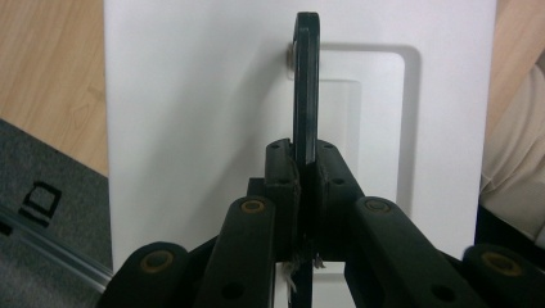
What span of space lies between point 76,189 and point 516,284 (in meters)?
1.230

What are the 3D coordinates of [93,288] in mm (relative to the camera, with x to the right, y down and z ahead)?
(-678, 507, 1045)

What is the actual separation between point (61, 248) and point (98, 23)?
3.499 feet

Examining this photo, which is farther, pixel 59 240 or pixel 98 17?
pixel 59 240

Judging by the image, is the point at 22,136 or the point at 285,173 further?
the point at 22,136

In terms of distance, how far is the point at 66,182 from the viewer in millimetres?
1011

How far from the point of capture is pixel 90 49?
0.316 m

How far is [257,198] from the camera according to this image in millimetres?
79

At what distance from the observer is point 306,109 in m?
0.089

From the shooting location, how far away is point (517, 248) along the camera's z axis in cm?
40.2

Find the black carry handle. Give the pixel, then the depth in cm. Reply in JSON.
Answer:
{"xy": [306, 84], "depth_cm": 8.8}

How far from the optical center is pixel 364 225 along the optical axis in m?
0.067

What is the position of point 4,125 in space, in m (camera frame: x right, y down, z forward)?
(-0.972, -0.106, 1.005)

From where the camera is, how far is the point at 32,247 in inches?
41.16

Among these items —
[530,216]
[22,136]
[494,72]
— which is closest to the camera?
[494,72]

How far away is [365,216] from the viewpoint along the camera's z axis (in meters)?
0.070

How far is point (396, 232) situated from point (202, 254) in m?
0.046

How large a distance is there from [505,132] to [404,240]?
37.0 centimetres
